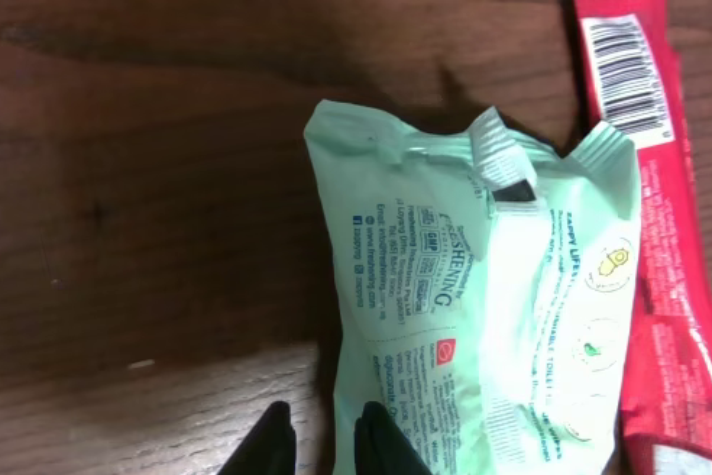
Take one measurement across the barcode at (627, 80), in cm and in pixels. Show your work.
Physical size ≈ 1.6 cm
Endpoints: (596, 88), (657, 73)
Size in pixels = sqrt((657 - 596)^2 + (88 - 73)^2) = 63 px
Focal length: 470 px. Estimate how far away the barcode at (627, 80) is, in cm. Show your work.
Distance from the camera = focal length * physical size / size in pixels = 470 * 1.6 / 63 = 11.9 cm
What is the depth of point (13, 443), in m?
0.104
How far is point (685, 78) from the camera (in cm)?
12.7
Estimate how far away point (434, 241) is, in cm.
9.0
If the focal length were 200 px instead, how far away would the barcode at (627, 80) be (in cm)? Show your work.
Distance from the camera = focal length * physical size / size in pixels = 200 * 1.6 / 63 = 5.1 cm
